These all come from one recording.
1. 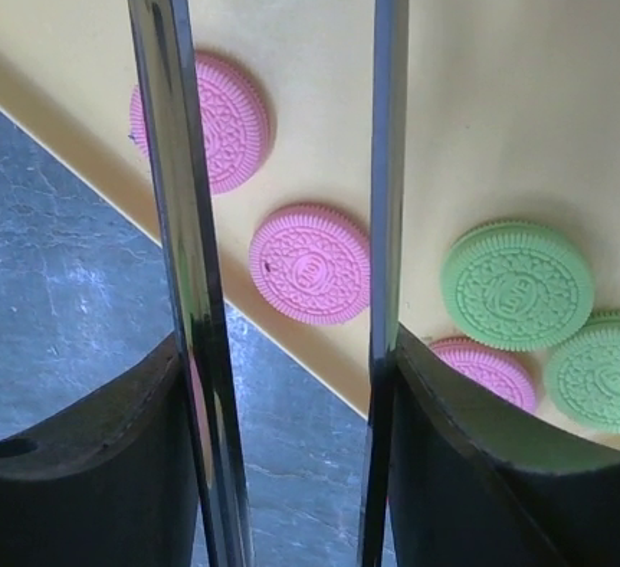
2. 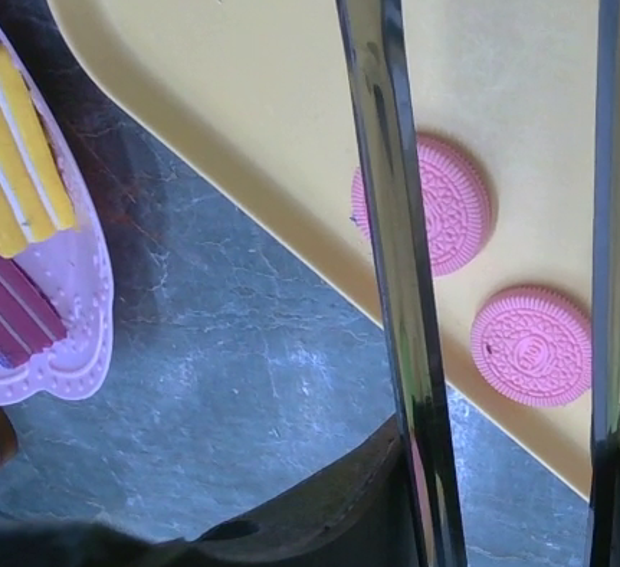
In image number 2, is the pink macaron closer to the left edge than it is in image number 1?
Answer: No
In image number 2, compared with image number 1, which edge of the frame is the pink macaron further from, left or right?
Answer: Left
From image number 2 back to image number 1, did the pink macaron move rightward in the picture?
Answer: No
